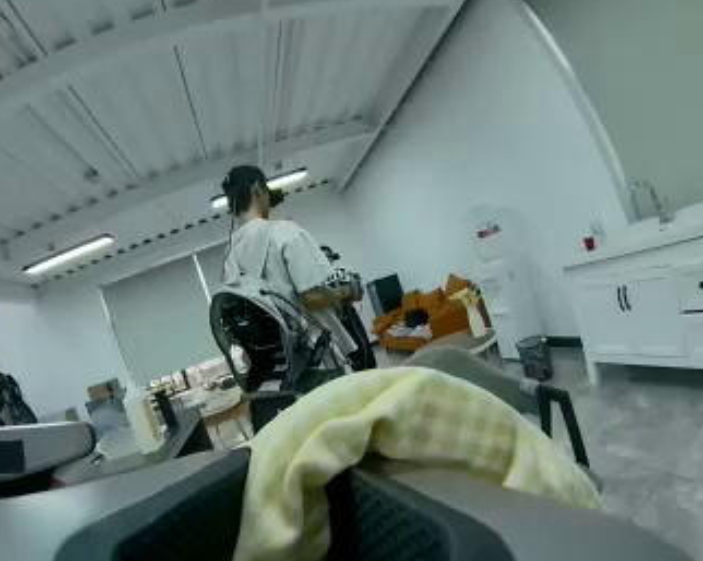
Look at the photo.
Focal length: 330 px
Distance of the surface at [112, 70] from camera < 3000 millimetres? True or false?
True.
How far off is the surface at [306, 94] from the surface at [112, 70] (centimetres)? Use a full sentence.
Going straight from the surface at [112, 70] to the surface at [306, 94] covers 174.0 centimetres.
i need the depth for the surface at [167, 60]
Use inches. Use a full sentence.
The surface at [167, 60] appears at a camera distance of 69.0 inches.
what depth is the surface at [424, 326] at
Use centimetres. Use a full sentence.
The distance between the lens and the surface at [424, 326] is 340.7 centimetres.
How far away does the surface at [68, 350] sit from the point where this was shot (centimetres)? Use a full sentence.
In this image, the depth of the surface at [68, 350] is roughly 384.9 centimetres.
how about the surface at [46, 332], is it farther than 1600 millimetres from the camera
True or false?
True.
